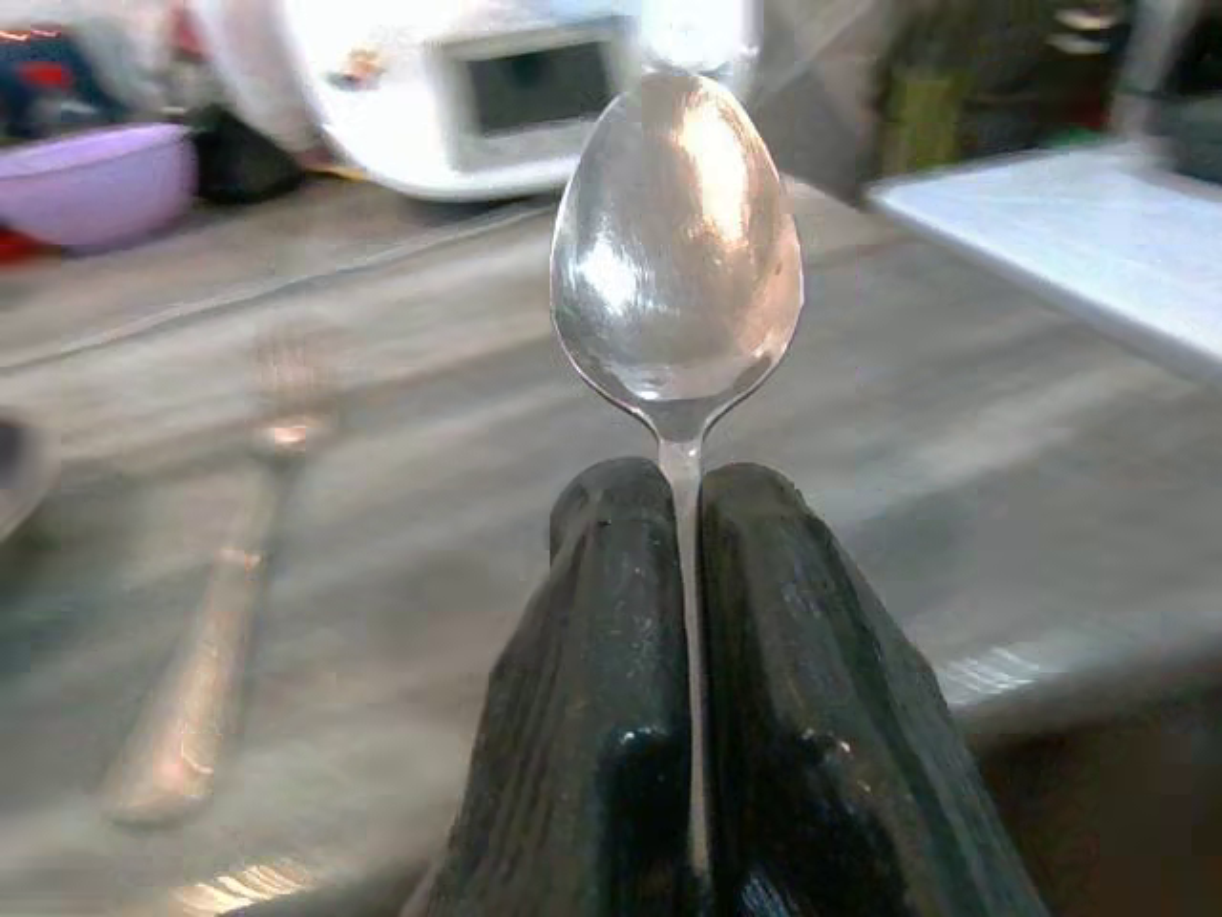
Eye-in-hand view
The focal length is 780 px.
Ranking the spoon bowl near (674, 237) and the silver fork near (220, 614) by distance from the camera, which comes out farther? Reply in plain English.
Checking the spoon bowl near (674, 237) against the silver fork near (220, 614), the farther from the camera turns out to be the silver fork.
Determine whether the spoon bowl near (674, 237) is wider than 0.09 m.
no
